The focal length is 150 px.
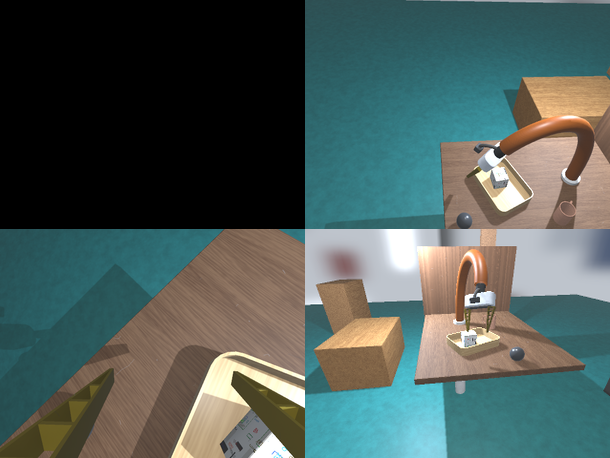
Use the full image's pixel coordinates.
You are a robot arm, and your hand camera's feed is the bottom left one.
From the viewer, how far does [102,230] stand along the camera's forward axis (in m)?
1.233

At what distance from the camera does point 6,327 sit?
1288 mm

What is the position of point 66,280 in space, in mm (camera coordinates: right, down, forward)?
(-678, -497, 1225)

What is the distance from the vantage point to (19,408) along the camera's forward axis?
1109 millimetres

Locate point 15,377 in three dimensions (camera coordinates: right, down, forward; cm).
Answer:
(-104.7, 25.7, 116.9)

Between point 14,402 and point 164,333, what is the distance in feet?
4.690

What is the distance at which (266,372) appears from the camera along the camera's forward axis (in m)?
0.221

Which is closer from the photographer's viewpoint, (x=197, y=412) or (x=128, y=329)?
(x=197, y=412)

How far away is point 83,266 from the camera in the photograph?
3.977 ft

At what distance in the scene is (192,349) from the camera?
0.254 metres

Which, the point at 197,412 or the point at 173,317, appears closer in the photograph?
the point at 197,412

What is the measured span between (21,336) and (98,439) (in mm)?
1381

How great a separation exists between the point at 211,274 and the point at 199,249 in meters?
0.911

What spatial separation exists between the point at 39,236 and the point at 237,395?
1.931 metres

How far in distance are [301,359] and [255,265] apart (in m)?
0.161

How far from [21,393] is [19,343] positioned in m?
0.391

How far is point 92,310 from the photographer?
111.7 cm

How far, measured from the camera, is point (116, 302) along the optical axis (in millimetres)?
1083

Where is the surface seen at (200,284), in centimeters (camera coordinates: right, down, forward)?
(8.5, -10.3, 27.1)

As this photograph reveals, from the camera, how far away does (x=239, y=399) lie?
223 mm
